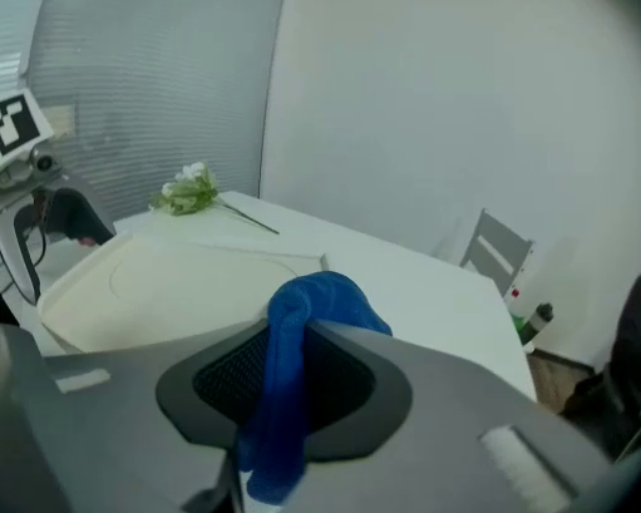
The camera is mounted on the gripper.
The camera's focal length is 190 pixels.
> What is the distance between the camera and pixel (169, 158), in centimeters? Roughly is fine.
Approximately 54 centimeters
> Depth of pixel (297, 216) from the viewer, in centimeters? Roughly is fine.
Approximately 49 centimeters
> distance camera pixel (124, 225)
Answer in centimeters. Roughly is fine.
Approximately 28 centimeters
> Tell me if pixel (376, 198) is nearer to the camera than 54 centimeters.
Nope
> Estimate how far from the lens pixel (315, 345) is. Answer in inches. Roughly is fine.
Approximately 4 inches
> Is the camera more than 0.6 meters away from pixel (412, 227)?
Yep
